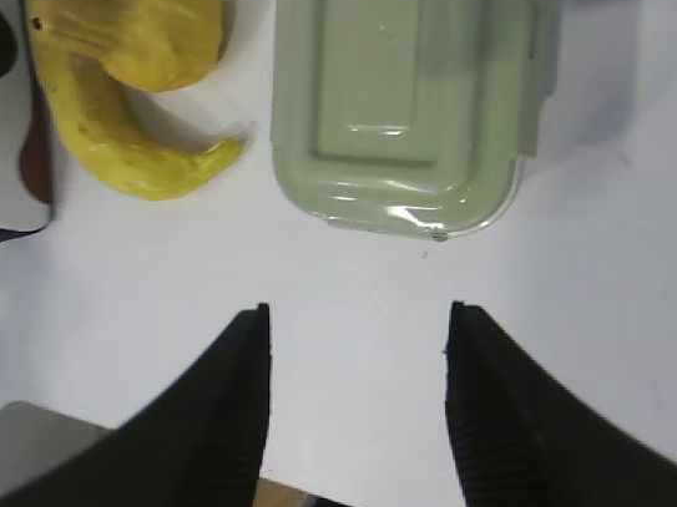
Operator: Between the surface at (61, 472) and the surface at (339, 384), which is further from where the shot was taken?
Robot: The surface at (339, 384) is further away.
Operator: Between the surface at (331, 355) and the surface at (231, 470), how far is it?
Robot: Around 230 mm, point to point.
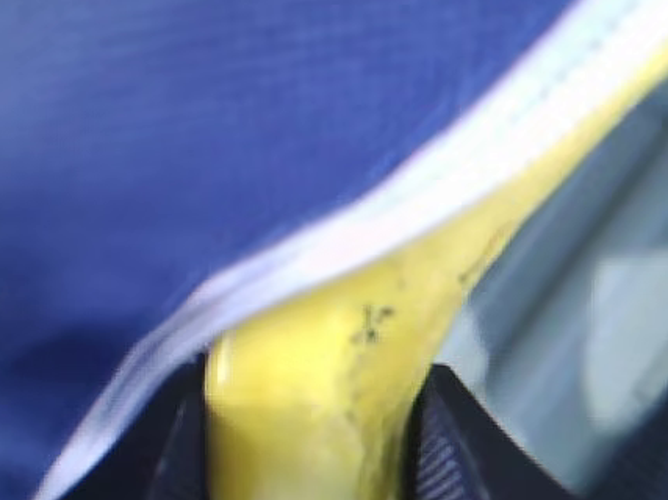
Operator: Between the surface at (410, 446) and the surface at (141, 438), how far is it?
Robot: Around 38 mm, point to point.
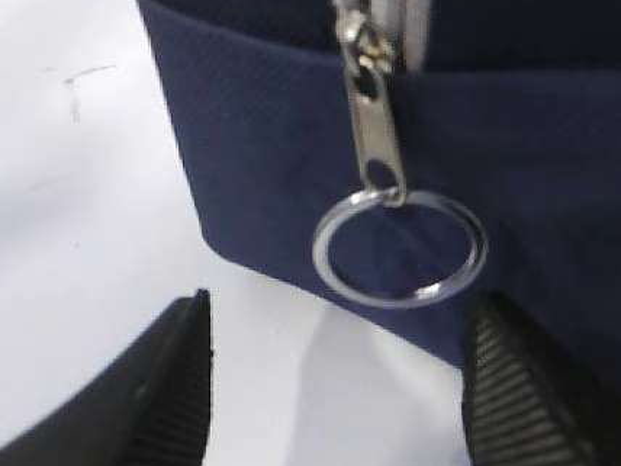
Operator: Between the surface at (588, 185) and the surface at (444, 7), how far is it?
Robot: Around 37 mm, point to point.
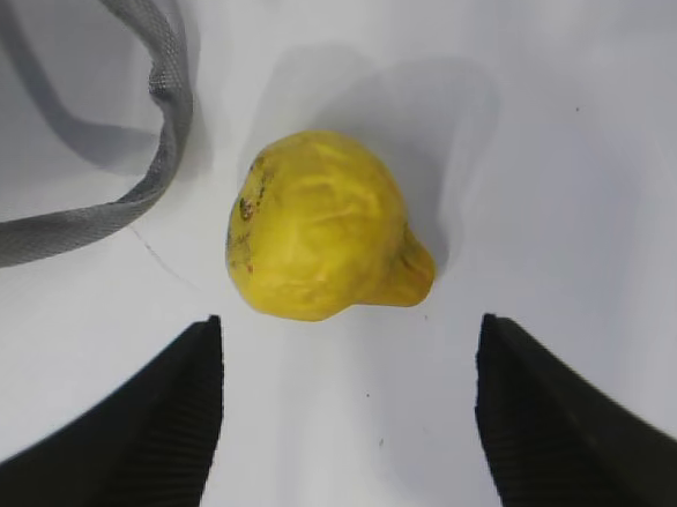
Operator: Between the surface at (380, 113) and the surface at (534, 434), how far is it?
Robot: Around 203 mm, point to point.
